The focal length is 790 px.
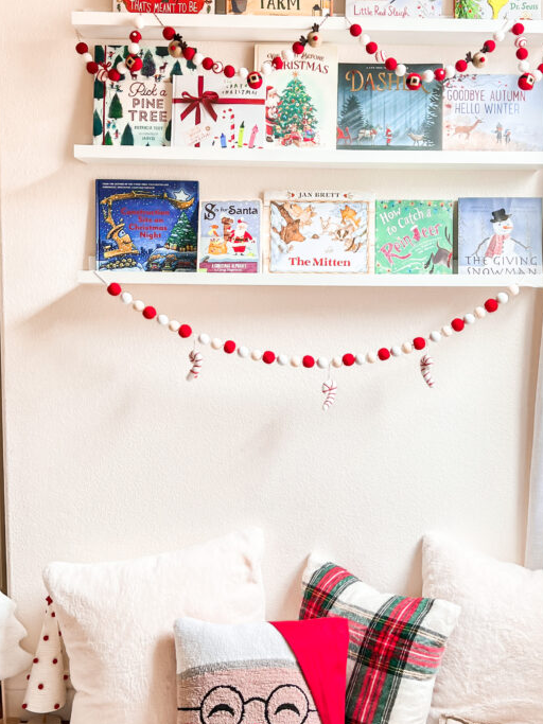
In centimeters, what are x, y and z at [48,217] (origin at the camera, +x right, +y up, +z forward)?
(-54, 35, 194)

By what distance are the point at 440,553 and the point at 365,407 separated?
40 cm

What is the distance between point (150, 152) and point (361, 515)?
3.33 feet

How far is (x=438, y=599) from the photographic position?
6.05 feet

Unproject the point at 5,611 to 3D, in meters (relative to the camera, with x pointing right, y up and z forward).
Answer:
(-0.64, -0.61, 1.98)

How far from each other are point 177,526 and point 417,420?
0.66m

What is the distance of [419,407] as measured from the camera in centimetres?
196

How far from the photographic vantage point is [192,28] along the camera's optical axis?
1797mm

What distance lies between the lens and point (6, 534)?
2148 mm

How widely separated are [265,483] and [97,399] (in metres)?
0.47

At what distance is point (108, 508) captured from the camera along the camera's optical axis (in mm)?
2020

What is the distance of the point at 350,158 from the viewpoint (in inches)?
70.3

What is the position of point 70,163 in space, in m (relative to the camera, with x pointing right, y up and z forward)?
(-0.48, 0.48, 1.92)

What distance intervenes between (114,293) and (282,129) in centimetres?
55

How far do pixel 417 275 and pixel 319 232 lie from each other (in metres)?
0.26

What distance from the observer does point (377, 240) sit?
190 centimetres

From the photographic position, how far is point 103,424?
1997 mm

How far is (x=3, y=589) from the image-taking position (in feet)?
7.97
